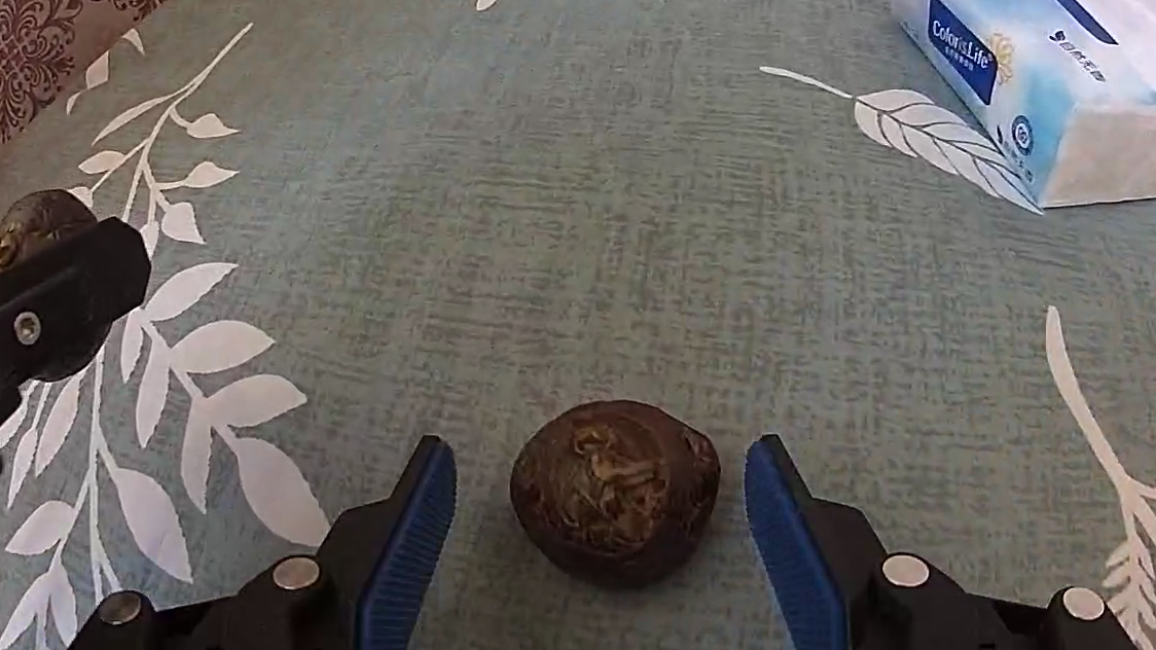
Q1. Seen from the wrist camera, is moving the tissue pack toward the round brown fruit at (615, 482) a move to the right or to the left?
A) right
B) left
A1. B

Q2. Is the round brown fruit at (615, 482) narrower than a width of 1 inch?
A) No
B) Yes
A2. A

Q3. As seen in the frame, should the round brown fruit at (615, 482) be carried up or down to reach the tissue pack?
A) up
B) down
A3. A

